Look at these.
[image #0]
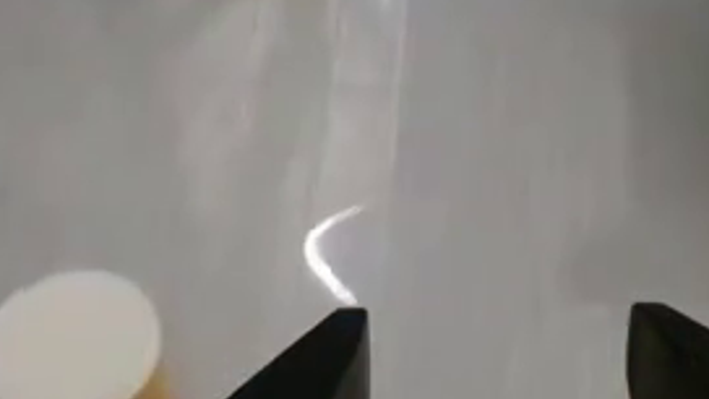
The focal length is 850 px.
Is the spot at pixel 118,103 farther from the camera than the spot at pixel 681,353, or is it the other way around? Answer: The spot at pixel 118,103
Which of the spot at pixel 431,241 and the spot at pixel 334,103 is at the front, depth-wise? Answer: The spot at pixel 431,241
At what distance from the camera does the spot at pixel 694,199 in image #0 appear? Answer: Approx. 34.9 centimetres
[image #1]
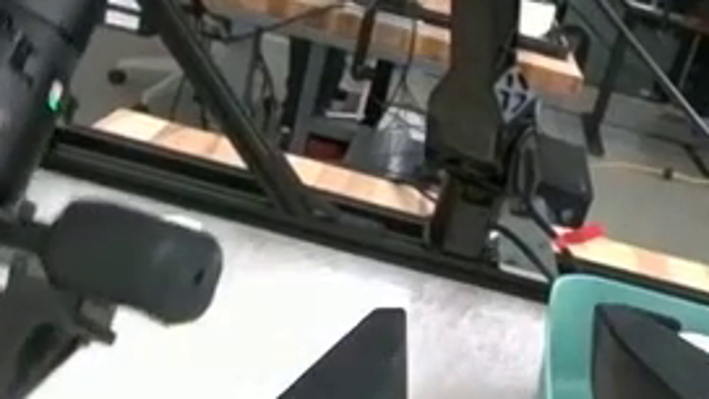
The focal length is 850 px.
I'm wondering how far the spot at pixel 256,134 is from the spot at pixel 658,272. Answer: Approx. 38.4 centimetres
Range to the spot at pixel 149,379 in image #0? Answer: Approx. 23.3 centimetres
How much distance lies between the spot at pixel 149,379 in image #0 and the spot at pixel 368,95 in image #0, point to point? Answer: Approx. 19.3 centimetres
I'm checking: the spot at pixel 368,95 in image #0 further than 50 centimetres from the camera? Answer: No
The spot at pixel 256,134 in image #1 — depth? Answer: Approx. 68.2 centimetres
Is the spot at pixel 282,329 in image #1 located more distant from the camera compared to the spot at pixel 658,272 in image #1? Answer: No
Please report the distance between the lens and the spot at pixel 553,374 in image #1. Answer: Approx. 55.0 centimetres
